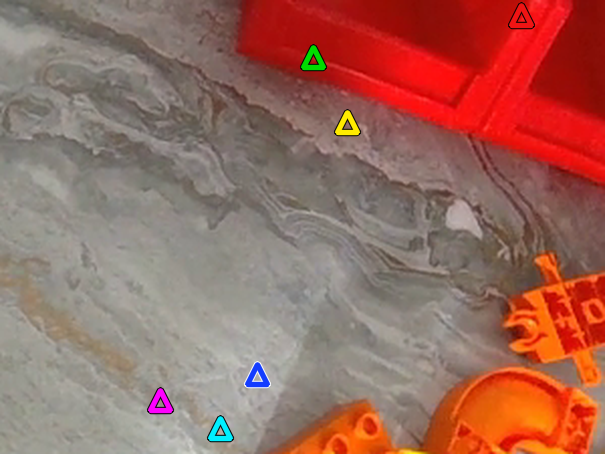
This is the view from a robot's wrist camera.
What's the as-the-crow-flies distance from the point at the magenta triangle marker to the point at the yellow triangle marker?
16.2 cm
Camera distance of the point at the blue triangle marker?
31.1 cm
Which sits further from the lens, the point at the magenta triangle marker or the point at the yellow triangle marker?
the point at the yellow triangle marker
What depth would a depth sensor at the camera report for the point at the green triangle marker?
33.5 cm
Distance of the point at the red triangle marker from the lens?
35.1 cm
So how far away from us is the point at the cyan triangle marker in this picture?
29.6 cm
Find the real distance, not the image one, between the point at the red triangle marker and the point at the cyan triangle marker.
21.3 cm
